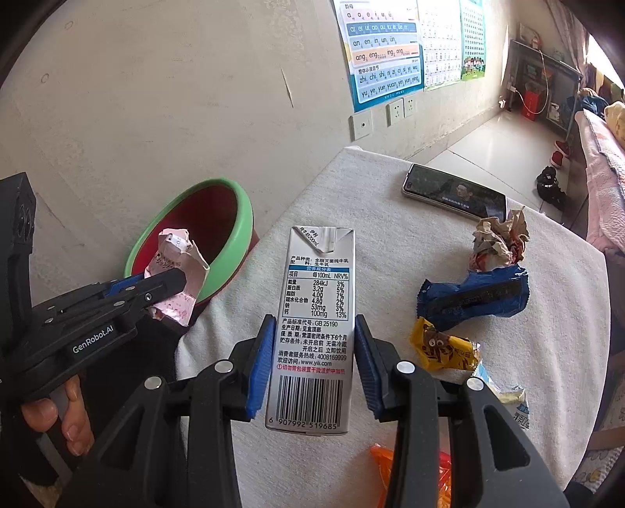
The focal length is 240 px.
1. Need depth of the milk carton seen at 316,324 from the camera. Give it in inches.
4.3in or so.
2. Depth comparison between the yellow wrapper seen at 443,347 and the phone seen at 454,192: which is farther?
That would be the phone.
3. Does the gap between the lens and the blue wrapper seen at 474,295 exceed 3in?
yes
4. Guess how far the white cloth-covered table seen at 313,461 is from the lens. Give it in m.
I'd say 0.167m.
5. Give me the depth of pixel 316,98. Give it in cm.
51.3cm from the camera.
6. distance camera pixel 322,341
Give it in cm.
Roughly 10.6cm.
